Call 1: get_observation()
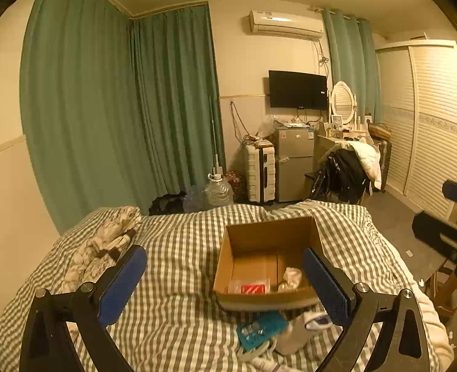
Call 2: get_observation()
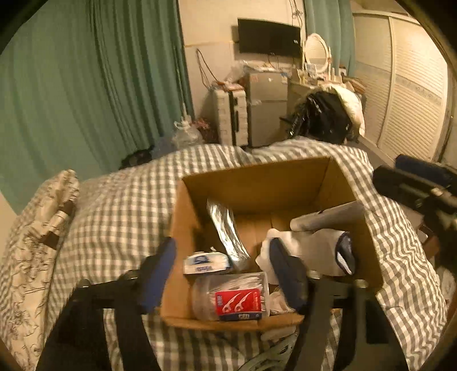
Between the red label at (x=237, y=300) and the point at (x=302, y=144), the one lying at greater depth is the point at (x=302, y=144).
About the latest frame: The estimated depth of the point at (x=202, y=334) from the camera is 186 mm.
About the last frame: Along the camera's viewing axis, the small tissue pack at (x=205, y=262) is 191 mm out.
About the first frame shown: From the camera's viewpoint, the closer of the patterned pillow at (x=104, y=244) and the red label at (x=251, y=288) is the red label.
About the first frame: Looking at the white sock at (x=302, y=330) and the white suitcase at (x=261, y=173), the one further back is the white suitcase.
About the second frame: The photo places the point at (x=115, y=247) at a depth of 235 mm.
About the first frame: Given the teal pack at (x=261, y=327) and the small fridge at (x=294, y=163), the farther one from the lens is the small fridge.
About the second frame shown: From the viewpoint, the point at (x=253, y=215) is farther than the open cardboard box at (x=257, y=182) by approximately 53 mm.
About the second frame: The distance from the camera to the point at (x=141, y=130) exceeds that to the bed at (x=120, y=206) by 1594 mm.
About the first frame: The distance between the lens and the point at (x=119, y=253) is 492 mm.
